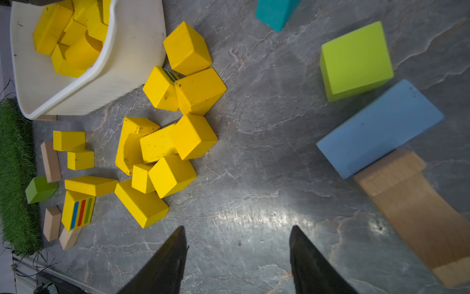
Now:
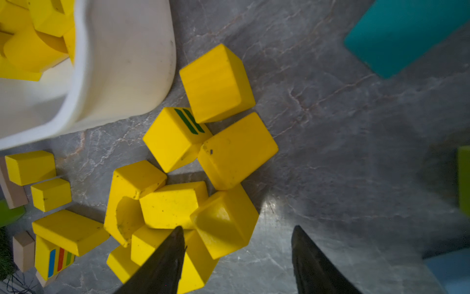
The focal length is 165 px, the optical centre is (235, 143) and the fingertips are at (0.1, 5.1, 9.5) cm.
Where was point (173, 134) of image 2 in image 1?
[159, 81]
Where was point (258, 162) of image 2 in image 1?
[212, 94]
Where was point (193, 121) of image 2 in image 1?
[172, 75]
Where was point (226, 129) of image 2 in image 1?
[190, 75]
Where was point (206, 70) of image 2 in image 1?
[176, 36]
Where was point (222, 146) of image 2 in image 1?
[188, 83]
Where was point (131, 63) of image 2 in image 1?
[136, 39]
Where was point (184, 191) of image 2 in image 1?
[168, 126]
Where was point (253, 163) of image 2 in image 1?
[207, 94]
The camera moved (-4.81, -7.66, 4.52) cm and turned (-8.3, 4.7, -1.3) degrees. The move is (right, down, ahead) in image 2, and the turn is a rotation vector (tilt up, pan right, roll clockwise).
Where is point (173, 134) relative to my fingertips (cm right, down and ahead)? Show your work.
In image 1: (159, 81)
Lens distortion: small, but non-square pixels can throw off triangulation
Depth: about 10.1 cm
Right of the camera = (x - centre x) * depth / focal length = (173 - 235) * 10.1 / 165 = -3.8 cm
Down from the camera = (y - centre y) * depth / focal length = (134 - 143) * 10.1 / 165 = -0.6 cm
From the fingertips = (right, down, depth) - fingertips = (-3.8, -0.6, 10.1) - (0.1, 5.1, 9.5) = (-3.9, -5.7, 0.6) cm
Between the fingers? no
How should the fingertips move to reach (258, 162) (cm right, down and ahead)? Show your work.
In image 1: (212, 94)
Lens distortion: small, but non-square pixels can throw off triangulation
Depth: about 10.0 cm
Right of the camera = (x - centre x) * depth / focal length = (258 - 235) * 10.0 / 165 = 1.4 cm
Down from the camera = (y - centre y) * depth / focal length = (162 - 143) * 10.0 / 165 = 1.2 cm
From the fingertips = (right, down, depth) - fingertips = (1.4, 1.2, 10.0) - (0.1, 5.1, 9.5) = (1.3, -3.9, 0.5) cm
Between the fingers? no
